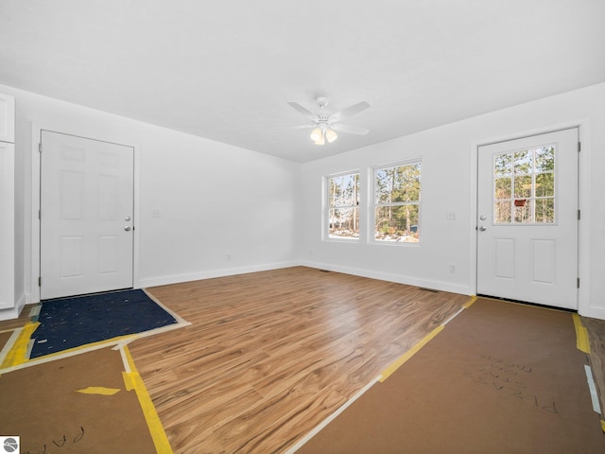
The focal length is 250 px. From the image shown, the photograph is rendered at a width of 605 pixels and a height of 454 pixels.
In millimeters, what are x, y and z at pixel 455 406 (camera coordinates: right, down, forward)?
(861, 1010, 1432)

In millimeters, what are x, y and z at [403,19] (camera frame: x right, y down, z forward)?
(772, -1592, 1947)

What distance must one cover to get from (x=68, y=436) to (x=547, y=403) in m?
2.53

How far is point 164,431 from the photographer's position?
1221 mm

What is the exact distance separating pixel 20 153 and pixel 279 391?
13.3 feet

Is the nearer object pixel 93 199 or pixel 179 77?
pixel 179 77

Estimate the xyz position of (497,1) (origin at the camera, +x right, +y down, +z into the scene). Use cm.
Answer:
(138, -159, 179)

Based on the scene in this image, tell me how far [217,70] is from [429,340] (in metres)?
3.30

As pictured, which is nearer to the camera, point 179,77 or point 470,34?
point 470,34

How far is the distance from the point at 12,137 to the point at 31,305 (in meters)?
1.95

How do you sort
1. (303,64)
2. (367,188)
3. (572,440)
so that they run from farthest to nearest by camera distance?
(367,188) > (303,64) > (572,440)

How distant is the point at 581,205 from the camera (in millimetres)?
2871

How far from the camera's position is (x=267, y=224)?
224 inches

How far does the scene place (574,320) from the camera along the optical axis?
107 inches

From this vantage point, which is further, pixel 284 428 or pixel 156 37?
pixel 156 37

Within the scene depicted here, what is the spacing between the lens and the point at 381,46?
224 centimetres

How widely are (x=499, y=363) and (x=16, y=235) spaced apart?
498 cm

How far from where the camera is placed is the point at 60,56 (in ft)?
7.91

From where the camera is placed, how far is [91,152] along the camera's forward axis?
3.58 meters

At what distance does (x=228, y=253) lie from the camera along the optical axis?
16.5 feet

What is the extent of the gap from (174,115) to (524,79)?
436cm

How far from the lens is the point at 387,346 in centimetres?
213

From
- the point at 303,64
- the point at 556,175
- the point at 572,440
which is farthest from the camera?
the point at 556,175
